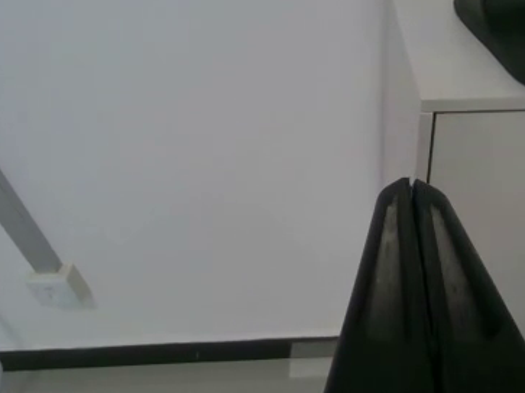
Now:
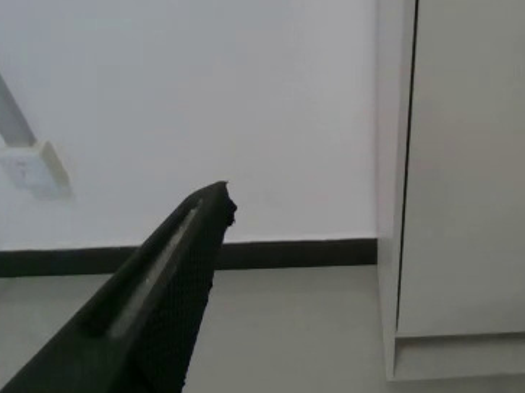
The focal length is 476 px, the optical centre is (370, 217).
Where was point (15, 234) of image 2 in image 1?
[39, 336]
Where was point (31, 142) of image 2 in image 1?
[57, 267]
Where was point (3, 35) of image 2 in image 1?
[33, 187]
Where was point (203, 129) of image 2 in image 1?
[217, 254]
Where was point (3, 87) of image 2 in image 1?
[32, 227]
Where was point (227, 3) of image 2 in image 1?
[242, 160]
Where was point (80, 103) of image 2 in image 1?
[102, 236]
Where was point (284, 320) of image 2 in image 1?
out of view
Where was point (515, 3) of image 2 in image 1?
[507, 259]
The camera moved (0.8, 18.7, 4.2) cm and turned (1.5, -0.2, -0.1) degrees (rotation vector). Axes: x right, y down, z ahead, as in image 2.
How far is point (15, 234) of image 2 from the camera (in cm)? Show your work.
Match in image 1: (39, 336)
Lens distortion: small
With the camera's turn undone = (39, 336) rotated by (-1.5, 0.2, 0.1) degrees = (39, 348)
Disparity in y = 348 − 234 = 114 px
Pixels from centre = 348 − 217 = 131 px
Depth = (focal length × move down − pixels from centre × move ahead) / disparity = (476 × 18.7 − 131 × 4.2) / 114 = (8901.2 − 550.2) / 114 = 8351 / 114 = 73.3 cm
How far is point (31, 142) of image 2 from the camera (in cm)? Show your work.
Match in image 1: (57, 267)
Lens distortion: small
With the camera's turn undone = (57, 267) rotated by (-1.5, 0.2, 0.1) degrees = (58, 279)
Disparity in y = 279 − 142 = 137 px
Pixels from centre = 279 − 217 = 62 px
Depth = (focal length × move down − pixels from centre × move ahead) / disparity = (476 × 18.7 − 62 × 4.2) / 137 = (8901.2 − 260.4) / 137 = 8640.8 / 137 = 63.1 cm
